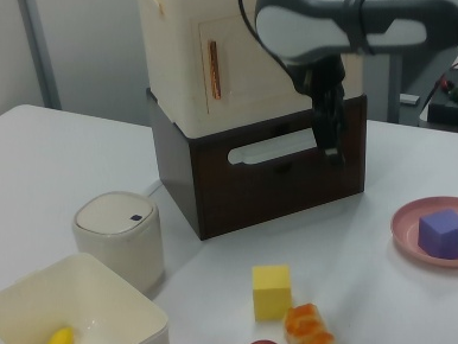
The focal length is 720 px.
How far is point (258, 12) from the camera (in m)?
0.83
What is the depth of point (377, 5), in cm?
73.4
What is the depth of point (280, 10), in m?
0.80
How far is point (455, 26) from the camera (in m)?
0.70
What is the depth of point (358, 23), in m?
0.76
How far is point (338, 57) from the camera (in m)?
1.00
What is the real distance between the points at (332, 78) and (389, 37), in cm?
24.8
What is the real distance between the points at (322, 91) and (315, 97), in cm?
1.4
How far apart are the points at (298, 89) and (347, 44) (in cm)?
23.3
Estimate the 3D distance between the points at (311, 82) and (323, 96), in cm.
2.7
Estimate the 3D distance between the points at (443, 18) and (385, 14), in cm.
5.9
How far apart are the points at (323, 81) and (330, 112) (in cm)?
5.1
